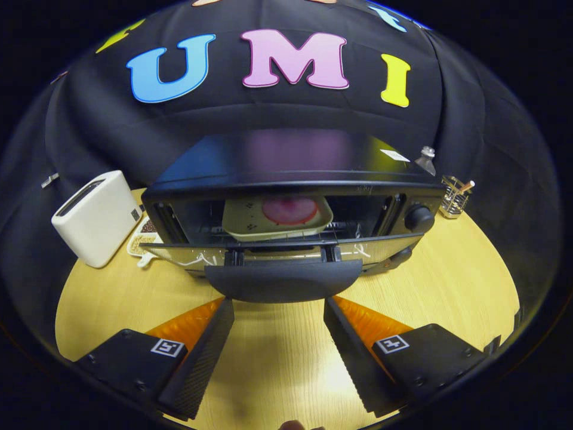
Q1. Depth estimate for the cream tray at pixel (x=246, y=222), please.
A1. It's about 25.9 centimeters away.

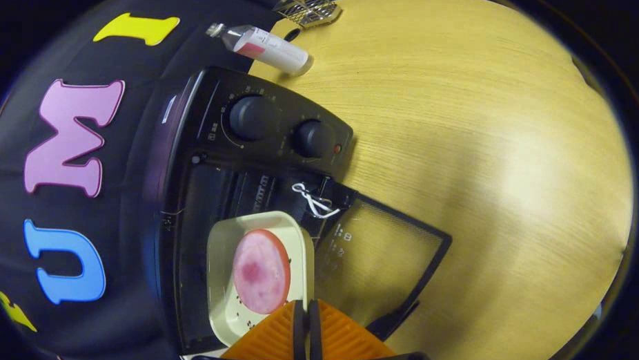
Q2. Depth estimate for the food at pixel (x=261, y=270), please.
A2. It's about 16.4 centimeters away.

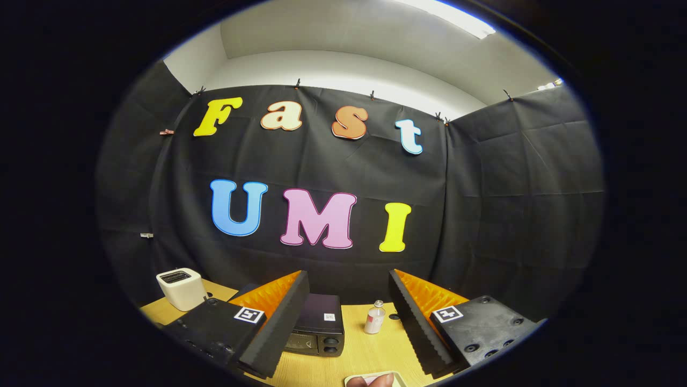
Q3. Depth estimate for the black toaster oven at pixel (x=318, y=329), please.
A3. It's about 32.8 centimeters away.

